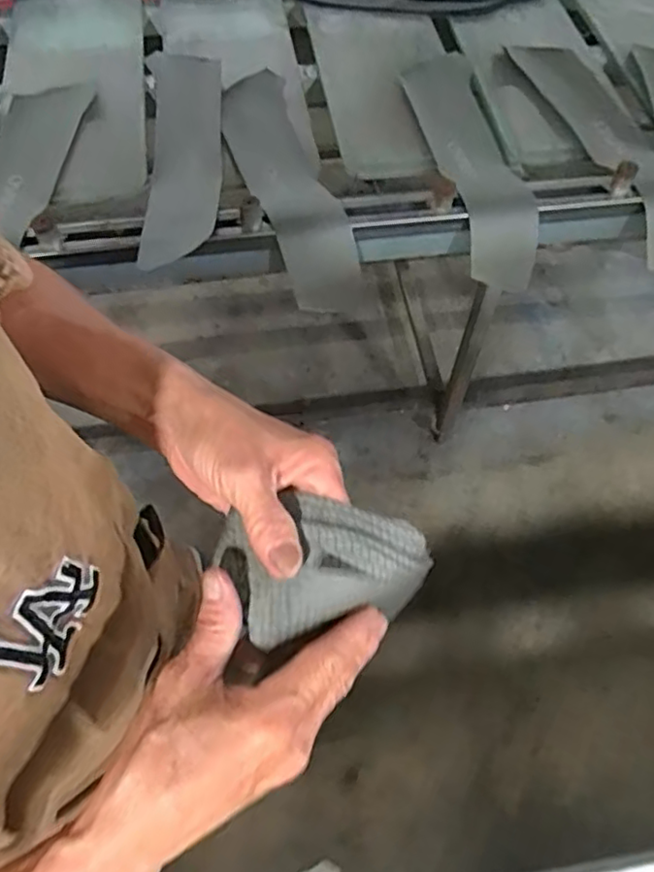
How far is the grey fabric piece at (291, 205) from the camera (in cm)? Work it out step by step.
Endpoints: (243, 79), (347, 313)
Physical size ≈ 32.8 cm
Size in the image = sqrt((347 - 243)^2 + (313 - 79)^2) = 256 px
Focal length ≈ 630 px
Distance = focal length * physical size / size in the image = 630 * 32.8 / 256 = 80.7 cm
